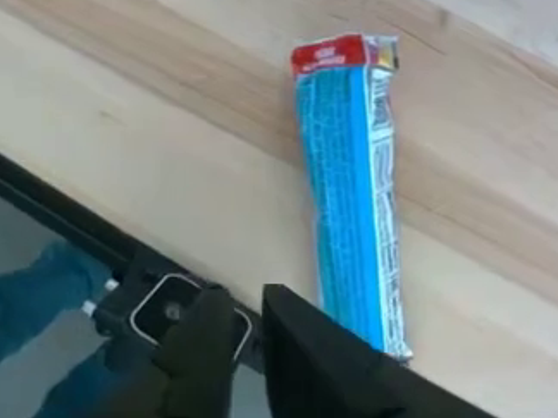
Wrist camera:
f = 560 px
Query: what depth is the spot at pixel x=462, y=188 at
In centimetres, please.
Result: Approx. 21.4 centimetres.
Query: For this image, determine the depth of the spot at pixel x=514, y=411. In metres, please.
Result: Approx. 0.237 metres.
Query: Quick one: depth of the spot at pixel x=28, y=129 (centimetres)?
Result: Approx. 24.4 centimetres.
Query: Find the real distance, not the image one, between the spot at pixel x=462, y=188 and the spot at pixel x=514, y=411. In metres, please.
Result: Approx. 0.096 metres.
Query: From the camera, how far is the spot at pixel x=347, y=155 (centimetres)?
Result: Approx. 19.4 centimetres.
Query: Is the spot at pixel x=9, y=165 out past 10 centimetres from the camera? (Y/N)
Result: Y.
